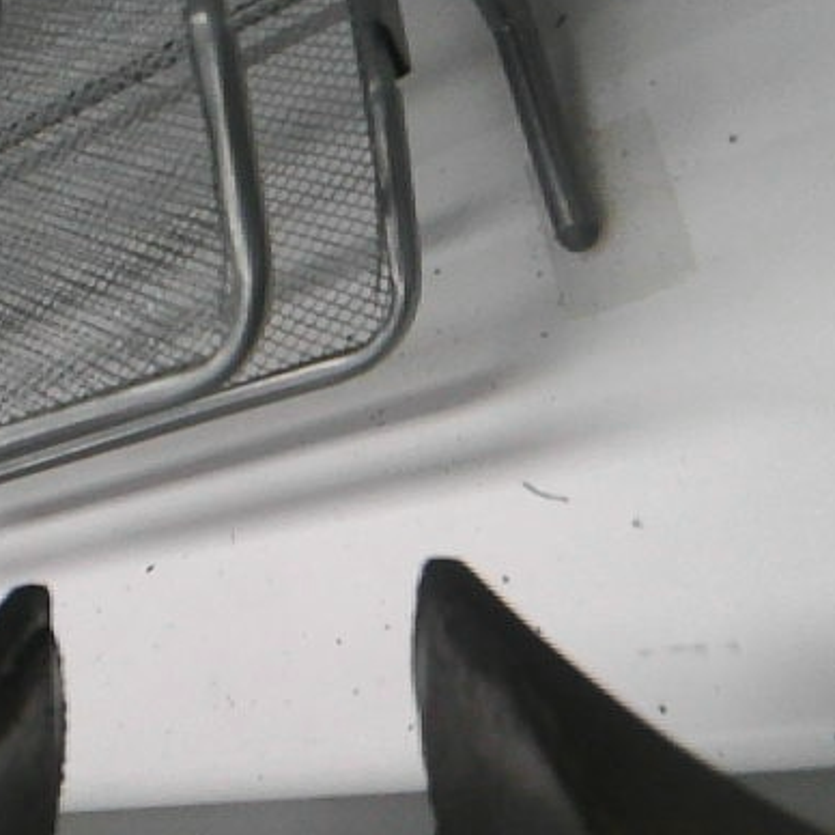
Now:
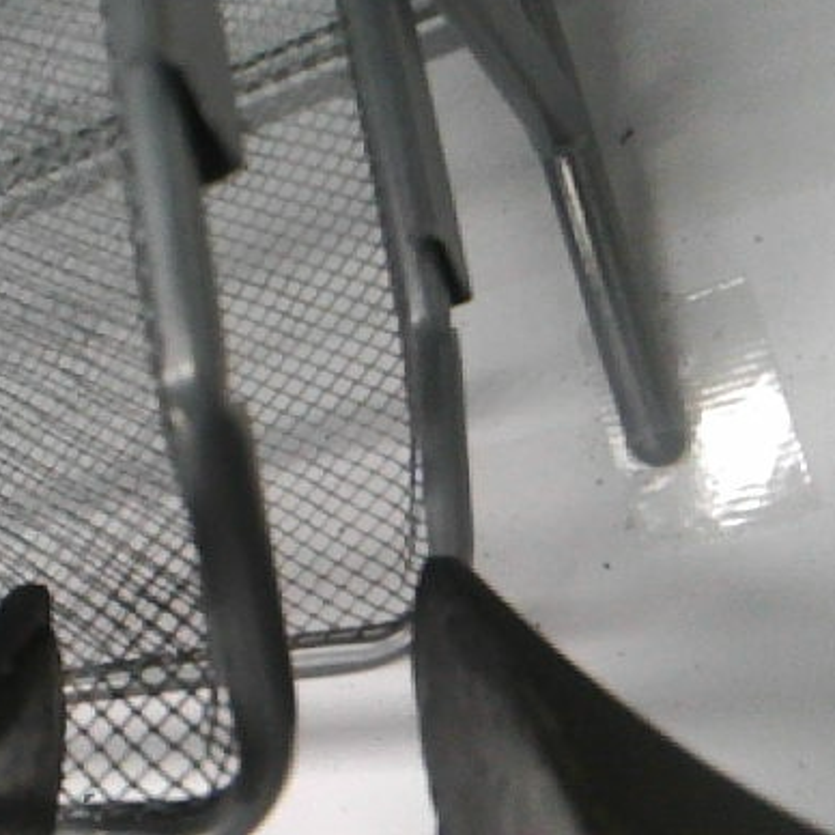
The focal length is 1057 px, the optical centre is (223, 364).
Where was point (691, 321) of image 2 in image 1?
[606, 146]
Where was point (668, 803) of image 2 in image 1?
on the gripper
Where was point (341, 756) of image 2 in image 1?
[345, 507]
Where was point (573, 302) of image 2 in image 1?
[521, 145]
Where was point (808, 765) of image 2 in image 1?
[688, 458]
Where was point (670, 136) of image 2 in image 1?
[591, 18]
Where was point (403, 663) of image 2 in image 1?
[393, 431]
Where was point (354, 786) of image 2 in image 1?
[354, 529]
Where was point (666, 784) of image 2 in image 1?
on the gripper
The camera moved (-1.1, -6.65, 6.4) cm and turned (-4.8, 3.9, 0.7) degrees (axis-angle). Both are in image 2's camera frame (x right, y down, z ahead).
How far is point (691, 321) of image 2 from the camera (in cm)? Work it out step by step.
In image 1: (606, 146)
Lens distortion: small
Without the rotation = (606, 146) rotated by (4.8, -3.9, -0.7) degrees = (530, 53)
Parallax in y = 53 - 321 = -268 px
Pixels from centre = 53 - 364 = -311 px
Depth = (focal length * move down - pixels from centre * move ahead) / parallax = (1057 * (-6.65) - (-311) * 6.4) / (-268) = (-7029.05 - (-1990.4)) / (-268) = -5038.65 / (-268) = 18.8 cm
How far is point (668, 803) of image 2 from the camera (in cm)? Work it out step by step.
In image 1: it moves with the camera, so can't triangulate
Estimated depth: about 6.9 cm
